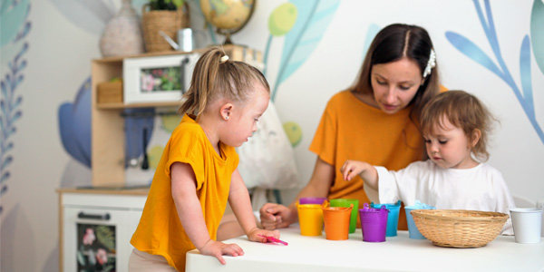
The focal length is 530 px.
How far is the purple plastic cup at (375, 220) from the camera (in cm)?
131.6
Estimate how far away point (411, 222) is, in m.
1.380
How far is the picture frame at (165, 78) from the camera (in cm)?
267.8
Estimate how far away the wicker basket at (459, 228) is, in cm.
119.7
